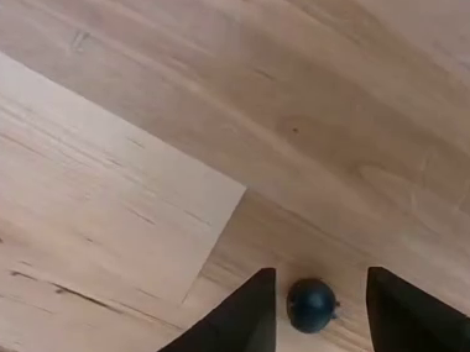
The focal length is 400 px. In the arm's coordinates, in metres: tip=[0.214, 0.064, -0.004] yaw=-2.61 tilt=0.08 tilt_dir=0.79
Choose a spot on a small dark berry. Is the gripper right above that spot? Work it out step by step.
Small dark berry: at (312, 306)
Spot straight below the gripper: (326, 265)
Offset right in the picture ≈ -0.004 m
Offset up in the picture ≈ -0.009 m
Picture right, in the arm's axes = (cos(yaw), sin(yaw)) = (cos(-2.61), sin(-2.61)) = (-0.862, -0.507)
Picture up, in the arm's axes = (-sin(yaw), cos(yaw)) = (0.507, -0.862)
Move = offset right × picture right + offset up × picture up = -0.004 × (-0.862, -0.507) + (-0.009) × (0.507, -0.862) = (-0.001, 0.010) m
Goal = tip + move = (0.214, 0.064) + (-0.001, 0.010) = (0.213, 0.074) m
Length of the move = √((-0.001)² + 0.010²) = 0.010 m
Lined up (within 0.02 m)? 0.010 < 0.02, so yes
